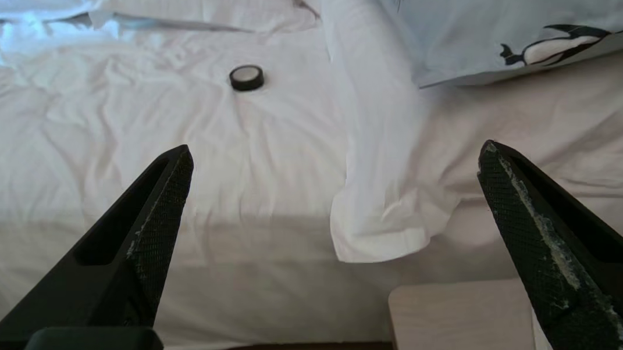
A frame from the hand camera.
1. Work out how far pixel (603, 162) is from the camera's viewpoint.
Around 0.367 m.
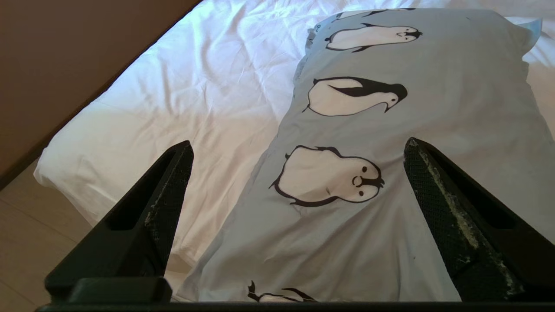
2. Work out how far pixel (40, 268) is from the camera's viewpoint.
Around 0.972 m.
